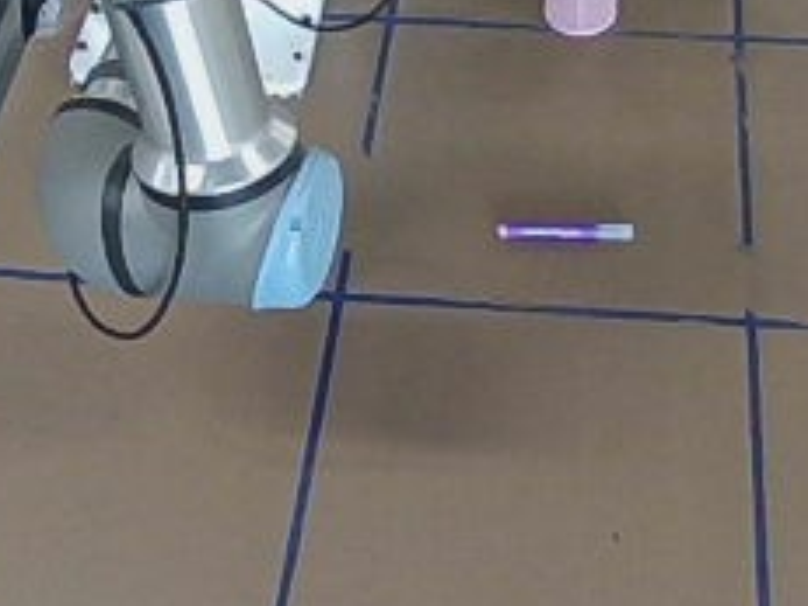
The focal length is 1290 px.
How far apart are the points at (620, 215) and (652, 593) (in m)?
0.415
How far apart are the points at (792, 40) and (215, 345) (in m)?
0.734
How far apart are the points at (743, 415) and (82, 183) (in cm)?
60.6
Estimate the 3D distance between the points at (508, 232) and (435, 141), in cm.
15.4
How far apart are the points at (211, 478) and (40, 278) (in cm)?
29.2
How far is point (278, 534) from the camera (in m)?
1.112
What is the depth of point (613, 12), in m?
1.481
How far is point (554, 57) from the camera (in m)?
1.450
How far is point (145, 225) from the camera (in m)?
0.906
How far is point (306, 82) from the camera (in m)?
1.421
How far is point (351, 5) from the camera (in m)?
1.496
